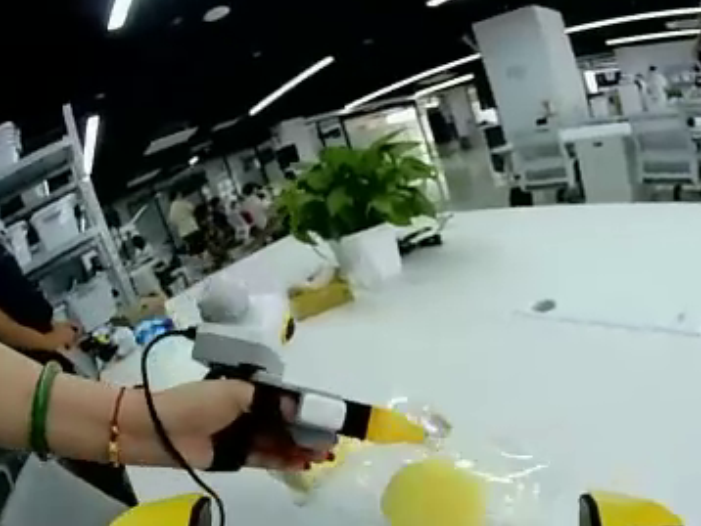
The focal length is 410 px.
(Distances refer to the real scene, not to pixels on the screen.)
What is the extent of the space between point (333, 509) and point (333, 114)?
581.1cm

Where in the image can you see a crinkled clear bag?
(500, 478)

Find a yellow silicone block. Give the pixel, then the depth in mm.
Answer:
(435, 509), 249 mm

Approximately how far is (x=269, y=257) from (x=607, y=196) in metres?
2.518

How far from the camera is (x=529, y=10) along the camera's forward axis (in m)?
4.390

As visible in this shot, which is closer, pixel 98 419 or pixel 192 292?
pixel 98 419

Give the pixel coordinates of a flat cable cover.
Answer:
(617, 321)

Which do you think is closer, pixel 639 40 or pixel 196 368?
pixel 196 368

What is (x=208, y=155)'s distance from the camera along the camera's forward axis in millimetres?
5763

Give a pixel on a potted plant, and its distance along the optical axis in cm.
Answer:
[353, 196], 86.2 cm

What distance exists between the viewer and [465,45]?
16.456 ft

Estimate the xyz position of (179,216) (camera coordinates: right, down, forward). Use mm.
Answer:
(-2464, -728, 5587)

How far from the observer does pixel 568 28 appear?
4.735 meters

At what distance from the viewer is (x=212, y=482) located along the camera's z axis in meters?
0.443

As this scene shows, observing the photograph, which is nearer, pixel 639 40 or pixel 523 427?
pixel 523 427

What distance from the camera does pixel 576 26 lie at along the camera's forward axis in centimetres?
463.7

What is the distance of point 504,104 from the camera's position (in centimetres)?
497.5

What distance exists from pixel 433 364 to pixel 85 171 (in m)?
2.390

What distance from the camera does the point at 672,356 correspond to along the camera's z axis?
34.8 cm

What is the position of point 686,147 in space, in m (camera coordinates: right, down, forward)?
(2.342, -0.944, 2.162)

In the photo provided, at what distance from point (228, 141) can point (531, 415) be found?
238.63 inches
